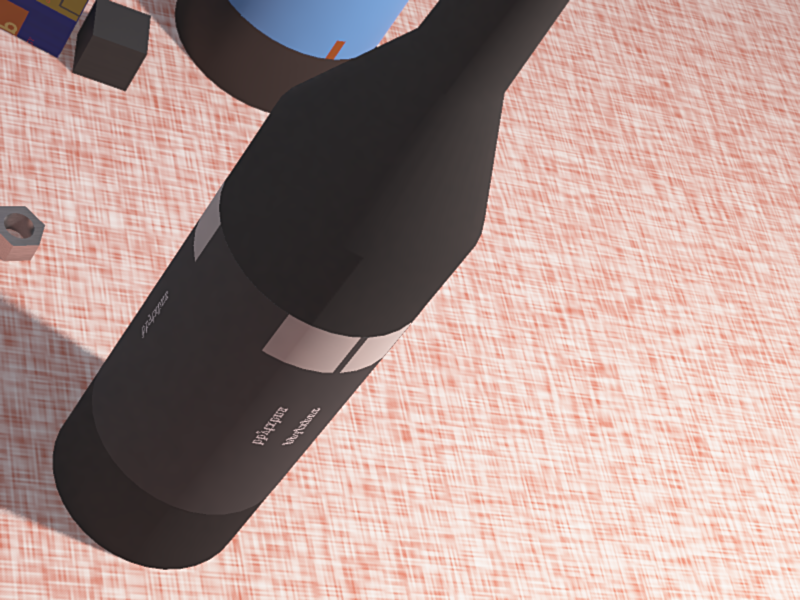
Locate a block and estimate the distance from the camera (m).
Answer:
(111,44), 0.843 m

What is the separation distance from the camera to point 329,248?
0.60m

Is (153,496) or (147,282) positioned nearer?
(153,496)

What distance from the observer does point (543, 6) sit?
1.814 ft

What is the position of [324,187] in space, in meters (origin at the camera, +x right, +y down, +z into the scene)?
(-0.022, -0.033, 0.591)

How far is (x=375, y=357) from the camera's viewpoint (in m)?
0.65

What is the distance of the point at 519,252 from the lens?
3.039 feet

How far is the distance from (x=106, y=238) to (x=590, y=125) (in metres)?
0.30

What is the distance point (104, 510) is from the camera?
2.321 ft

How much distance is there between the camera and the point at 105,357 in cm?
77.2

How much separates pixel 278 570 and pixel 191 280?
0.15 meters

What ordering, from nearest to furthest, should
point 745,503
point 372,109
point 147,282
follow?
point 372,109 → point 147,282 → point 745,503

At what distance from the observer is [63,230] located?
800mm

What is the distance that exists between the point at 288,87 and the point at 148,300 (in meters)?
0.23

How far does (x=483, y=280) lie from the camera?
0.90 m

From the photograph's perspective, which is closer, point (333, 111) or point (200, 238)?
point (333, 111)

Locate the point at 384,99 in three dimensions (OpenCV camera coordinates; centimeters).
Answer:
(-0.4, -5.8, 58.2)

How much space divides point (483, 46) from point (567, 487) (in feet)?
1.08
